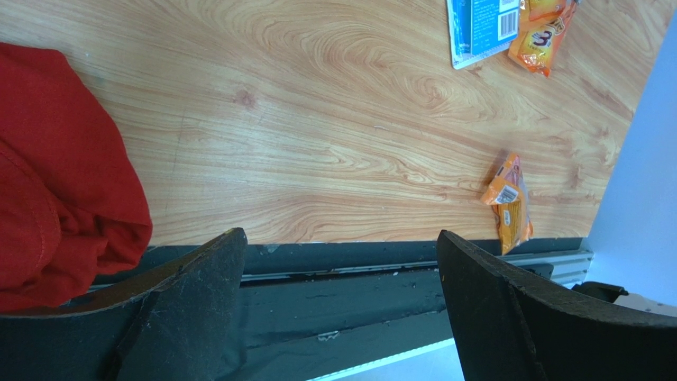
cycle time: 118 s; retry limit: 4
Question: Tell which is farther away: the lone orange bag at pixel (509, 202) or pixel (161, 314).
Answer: The lone orange bag at pixel (509, 202)

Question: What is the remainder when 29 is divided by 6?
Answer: Five

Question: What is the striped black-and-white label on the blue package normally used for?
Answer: It is a barcode, normally scanned to identify a product.

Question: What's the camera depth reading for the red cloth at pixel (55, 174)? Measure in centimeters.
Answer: 18.0 cm

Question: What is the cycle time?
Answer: The cycle time is 118 s.

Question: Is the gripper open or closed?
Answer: The gripper is open.

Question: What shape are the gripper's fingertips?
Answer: Tapered, with narrow tips

